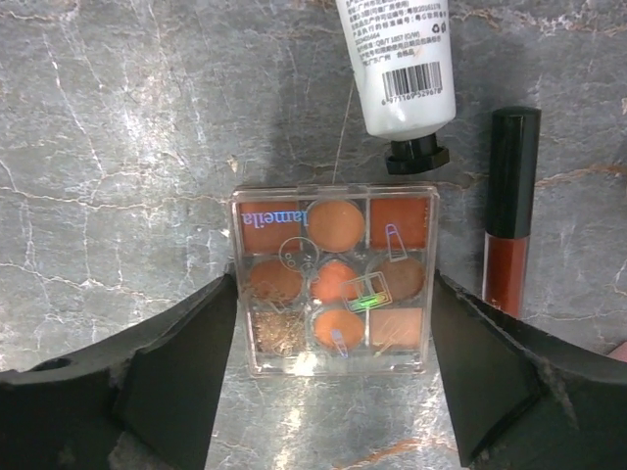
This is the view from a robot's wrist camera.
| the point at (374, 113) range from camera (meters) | 0.11 |
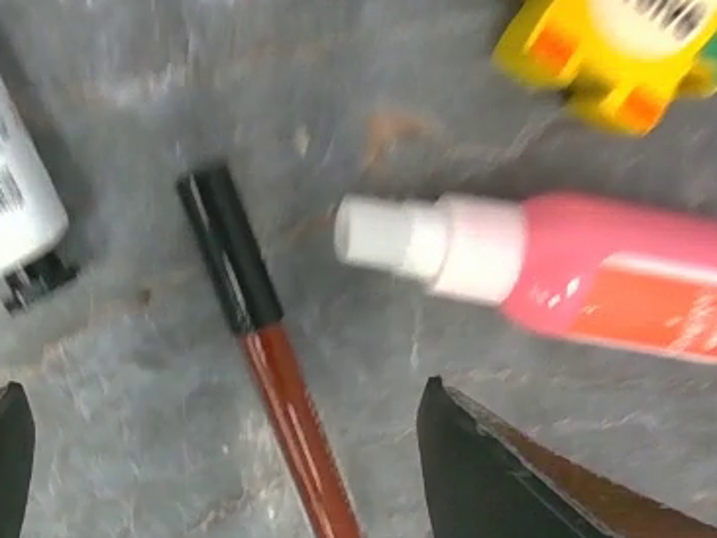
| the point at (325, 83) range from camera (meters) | 0.20 |
